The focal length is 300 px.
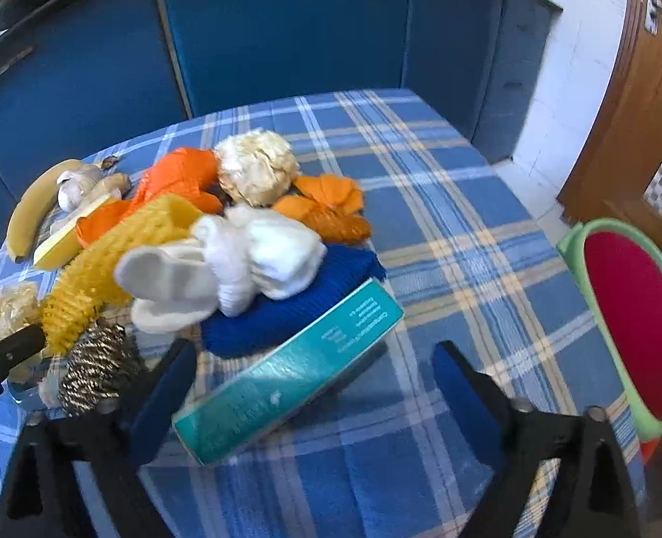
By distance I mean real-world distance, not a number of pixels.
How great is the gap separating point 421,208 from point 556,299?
115 mm

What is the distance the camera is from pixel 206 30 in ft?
1.056

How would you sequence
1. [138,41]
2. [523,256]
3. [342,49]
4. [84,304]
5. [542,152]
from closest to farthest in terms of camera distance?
[84,304] < [523,256] < [138,41] < [342,49] < [542,152]

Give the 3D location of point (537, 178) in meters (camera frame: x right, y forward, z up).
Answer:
(0.938, 1.077, 0.393)

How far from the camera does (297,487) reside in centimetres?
10.5

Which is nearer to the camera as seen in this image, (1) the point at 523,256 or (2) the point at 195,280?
(2) the point at 195,280

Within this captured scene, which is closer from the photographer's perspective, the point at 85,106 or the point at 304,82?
the point at 85,106

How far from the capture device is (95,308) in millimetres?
142

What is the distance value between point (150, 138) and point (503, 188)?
1.180ft

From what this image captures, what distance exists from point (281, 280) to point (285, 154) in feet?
0.319

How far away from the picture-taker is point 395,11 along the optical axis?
0.427 metres

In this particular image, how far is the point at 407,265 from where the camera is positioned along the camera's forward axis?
0.565ft

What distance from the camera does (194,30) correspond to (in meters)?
0.312

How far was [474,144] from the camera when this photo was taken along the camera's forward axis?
921 mm

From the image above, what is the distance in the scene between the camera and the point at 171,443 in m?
0.111

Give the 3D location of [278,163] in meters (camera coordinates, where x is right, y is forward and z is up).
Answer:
(-0.031, 0.171, 0.063)

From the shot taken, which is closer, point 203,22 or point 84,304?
point 84,304

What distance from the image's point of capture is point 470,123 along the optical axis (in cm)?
82.0

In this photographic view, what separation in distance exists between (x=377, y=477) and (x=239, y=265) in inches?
4.23

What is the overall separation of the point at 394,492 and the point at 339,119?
0.301 metres

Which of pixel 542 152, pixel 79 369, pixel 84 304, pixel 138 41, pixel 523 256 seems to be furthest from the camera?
pixel 542 152

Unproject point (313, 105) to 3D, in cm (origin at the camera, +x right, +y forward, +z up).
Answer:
(-1.8, 29.5, 18.0)

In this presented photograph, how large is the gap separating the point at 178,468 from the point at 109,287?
93mm
